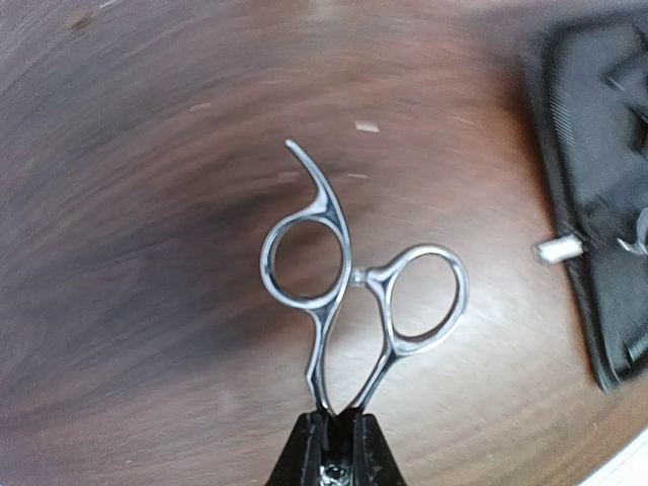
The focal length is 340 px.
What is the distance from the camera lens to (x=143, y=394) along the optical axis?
141mm

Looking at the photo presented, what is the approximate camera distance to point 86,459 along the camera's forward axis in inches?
5.63

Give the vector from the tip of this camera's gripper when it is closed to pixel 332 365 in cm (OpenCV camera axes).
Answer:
(-0.1, -0.3, 5.3)

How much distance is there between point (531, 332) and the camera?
15.4cm

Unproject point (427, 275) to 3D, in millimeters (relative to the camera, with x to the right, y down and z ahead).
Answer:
(42, 10, 146)

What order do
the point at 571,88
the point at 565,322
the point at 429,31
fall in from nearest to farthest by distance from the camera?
the point at 571,88
the point at 429,31
the point at 565,322

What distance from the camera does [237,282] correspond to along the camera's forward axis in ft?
0.457

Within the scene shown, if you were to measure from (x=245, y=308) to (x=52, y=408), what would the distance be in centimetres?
14.4

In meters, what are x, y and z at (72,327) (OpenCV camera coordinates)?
(-0.131, 0.038, 0.135)

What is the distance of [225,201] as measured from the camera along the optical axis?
135 millimetres

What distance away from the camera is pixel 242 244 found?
0.137 metres

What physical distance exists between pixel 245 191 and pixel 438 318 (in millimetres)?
101

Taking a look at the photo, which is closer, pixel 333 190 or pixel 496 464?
pixel 333 190

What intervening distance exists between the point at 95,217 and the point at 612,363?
0.293 meters

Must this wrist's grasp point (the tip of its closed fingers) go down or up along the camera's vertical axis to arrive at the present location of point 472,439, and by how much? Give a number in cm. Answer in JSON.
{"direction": "down", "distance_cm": 5.1}

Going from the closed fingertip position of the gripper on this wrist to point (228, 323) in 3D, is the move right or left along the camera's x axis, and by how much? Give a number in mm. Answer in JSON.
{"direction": "left", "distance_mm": 46}

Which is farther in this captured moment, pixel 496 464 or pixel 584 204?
pixel 496 464

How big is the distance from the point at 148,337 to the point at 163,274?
0.104ft

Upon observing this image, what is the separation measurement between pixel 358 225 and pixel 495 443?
149 mm

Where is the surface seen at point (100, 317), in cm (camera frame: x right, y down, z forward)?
(-11.1, 3.1, 13.5)

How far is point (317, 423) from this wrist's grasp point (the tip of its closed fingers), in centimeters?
2.0

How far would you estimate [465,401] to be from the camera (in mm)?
155

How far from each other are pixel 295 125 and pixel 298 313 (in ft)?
0.259

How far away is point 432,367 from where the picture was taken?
15.1 cm

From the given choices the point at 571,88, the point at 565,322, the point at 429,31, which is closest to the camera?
the point at 571,88

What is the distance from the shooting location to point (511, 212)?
14.5cm
